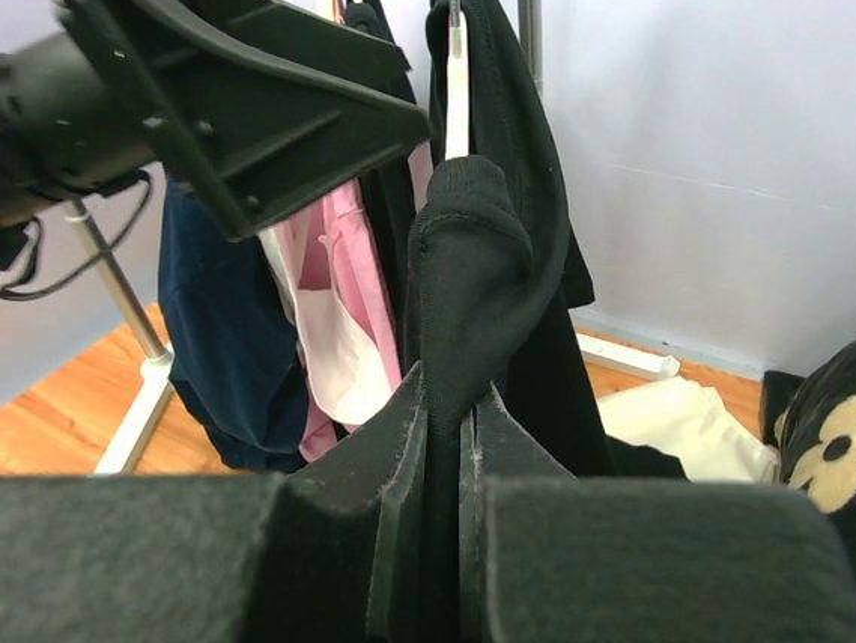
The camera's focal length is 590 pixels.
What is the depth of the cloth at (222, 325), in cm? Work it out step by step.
Physical size ~ 8.5 cm
Edge pixels: (169, 334), (285, 316)
Apparent size = sqrt((285 - 169)**2 + (334 - 316)**2) = 117 px
Depth = focal length * physical size / apparent size = 590 * 8.5 / 117 = 42.9 cm
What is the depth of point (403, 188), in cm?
38.9
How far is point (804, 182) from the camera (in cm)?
61.5
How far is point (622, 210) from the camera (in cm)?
74.1
